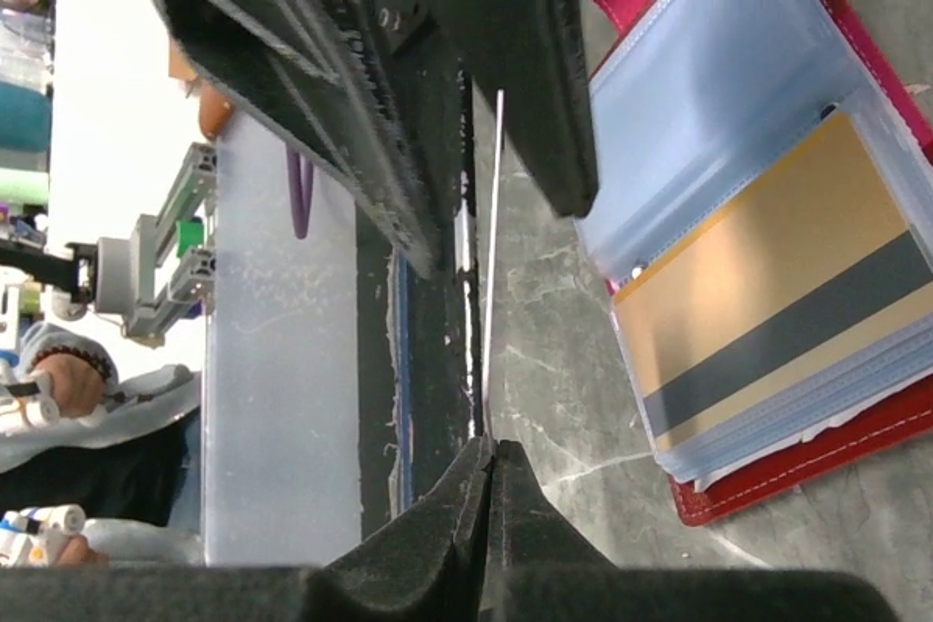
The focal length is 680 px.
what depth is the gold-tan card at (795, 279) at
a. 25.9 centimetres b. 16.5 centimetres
b
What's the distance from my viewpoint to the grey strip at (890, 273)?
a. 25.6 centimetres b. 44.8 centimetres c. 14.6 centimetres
c
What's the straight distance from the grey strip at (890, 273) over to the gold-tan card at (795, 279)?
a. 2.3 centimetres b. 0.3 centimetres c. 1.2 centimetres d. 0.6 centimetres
a
